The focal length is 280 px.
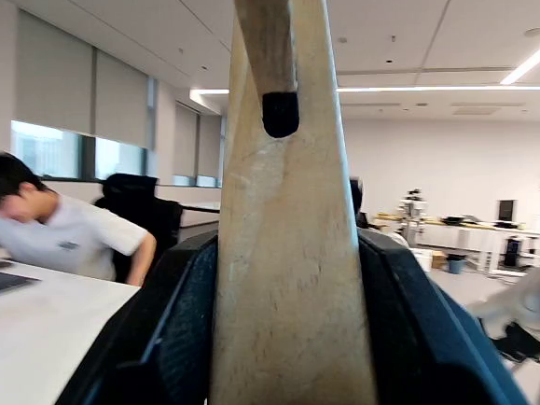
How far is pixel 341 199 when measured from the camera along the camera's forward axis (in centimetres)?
7.6

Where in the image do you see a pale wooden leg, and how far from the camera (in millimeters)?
[291, 329], 66 millimeters

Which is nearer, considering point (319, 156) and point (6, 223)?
point (319, 156)

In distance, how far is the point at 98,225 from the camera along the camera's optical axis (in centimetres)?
107.2

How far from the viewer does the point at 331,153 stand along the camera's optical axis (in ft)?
0.26

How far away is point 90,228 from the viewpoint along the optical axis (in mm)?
1062

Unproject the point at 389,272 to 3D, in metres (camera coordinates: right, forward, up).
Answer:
(0.026, 0.060, -0.015)

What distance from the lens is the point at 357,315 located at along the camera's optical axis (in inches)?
2.58

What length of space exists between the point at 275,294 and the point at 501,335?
1.204 ft

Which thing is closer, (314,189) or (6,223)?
(314,189)

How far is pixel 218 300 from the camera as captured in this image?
0.236ft

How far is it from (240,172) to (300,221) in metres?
0.02

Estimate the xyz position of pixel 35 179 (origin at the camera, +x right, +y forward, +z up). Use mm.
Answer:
(-810, 1017, 77)

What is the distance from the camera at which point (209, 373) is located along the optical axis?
2.58 inches

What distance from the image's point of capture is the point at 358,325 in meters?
0.07

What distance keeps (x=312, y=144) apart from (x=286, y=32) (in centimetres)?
2.9

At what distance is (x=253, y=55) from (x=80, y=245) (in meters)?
1.22
